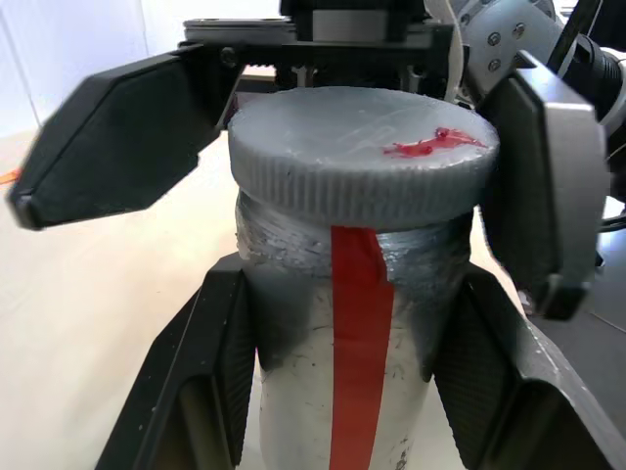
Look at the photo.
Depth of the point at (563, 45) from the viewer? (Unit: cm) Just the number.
16.7
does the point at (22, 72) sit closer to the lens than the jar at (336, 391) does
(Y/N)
N
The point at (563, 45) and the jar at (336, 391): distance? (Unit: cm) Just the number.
17.9
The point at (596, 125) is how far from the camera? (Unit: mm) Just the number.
61
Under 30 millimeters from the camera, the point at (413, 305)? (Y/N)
N
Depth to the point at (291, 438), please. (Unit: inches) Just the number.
3.4
